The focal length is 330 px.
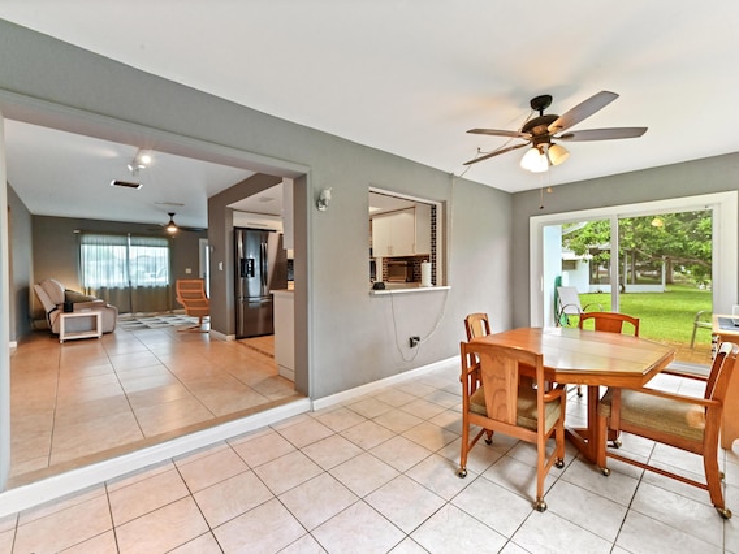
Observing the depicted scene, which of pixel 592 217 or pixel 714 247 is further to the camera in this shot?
pixel 592 217

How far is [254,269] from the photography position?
224 inches

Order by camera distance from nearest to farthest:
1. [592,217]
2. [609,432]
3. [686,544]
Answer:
[686,544] < [609,432] < [592,217]

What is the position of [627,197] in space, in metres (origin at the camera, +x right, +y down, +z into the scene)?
(3.34, -1.03, 4.20)

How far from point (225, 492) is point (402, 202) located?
3.99 meters

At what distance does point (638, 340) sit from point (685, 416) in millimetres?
792

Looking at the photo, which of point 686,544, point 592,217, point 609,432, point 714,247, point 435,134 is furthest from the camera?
point 592,217

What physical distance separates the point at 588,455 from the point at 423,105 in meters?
2.70

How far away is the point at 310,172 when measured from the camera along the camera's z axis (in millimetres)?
2889

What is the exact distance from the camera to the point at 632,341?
235 centimetres

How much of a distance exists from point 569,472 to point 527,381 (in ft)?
1.92

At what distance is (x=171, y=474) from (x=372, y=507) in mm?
1279

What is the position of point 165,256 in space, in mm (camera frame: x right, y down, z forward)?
(-5645, -562, 9134)

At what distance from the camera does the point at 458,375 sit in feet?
12.6

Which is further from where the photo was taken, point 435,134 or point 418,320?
point 418,320

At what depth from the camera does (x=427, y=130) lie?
297 centimetres

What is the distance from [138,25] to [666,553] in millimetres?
3543

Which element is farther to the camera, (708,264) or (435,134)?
(708,264)

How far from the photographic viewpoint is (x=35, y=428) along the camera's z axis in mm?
2490

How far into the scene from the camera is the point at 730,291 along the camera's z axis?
3.49 metres

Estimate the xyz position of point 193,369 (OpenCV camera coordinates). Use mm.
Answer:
(-2110, 1114, 3942)

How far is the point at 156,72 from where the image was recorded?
2097 millimetres

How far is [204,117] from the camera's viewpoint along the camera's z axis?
2318 mm
